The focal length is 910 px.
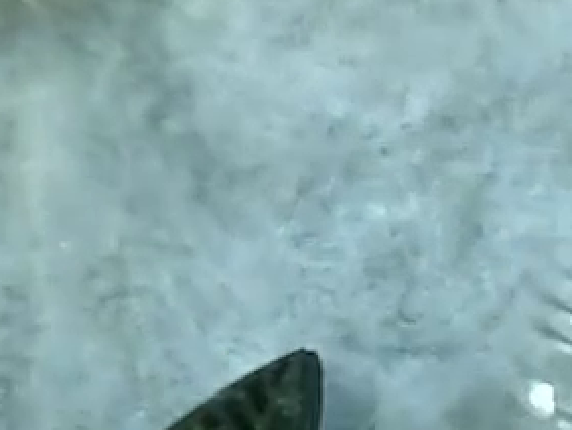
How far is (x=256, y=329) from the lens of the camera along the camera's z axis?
12.1 cm

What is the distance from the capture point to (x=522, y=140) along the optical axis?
0.10 metres

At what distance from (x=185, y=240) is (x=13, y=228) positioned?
2.4cm

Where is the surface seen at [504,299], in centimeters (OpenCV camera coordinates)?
(2.7, 1.0, 11.0)

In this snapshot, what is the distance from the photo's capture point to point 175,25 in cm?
11.4

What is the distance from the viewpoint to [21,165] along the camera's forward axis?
125mm

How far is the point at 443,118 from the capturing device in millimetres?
107

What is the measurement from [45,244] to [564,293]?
2.68 inches

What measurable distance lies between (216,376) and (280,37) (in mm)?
46

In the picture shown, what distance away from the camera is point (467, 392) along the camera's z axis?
114 mm

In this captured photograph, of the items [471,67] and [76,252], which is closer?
[471,67]

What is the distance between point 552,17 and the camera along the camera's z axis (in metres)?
0.10

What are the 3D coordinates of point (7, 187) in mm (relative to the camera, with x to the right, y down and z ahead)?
(-36, -4, 126)

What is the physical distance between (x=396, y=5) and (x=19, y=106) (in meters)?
0.05

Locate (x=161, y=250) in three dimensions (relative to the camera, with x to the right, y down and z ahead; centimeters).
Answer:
(-1.6, 0.5, 12.2)

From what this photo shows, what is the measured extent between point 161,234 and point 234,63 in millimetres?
25

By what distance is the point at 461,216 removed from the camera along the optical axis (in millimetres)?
109

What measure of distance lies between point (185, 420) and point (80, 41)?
4.8cm

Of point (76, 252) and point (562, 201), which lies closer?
point (562, 201)

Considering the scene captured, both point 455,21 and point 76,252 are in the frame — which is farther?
point 76,252

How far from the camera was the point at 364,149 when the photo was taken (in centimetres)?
11.0
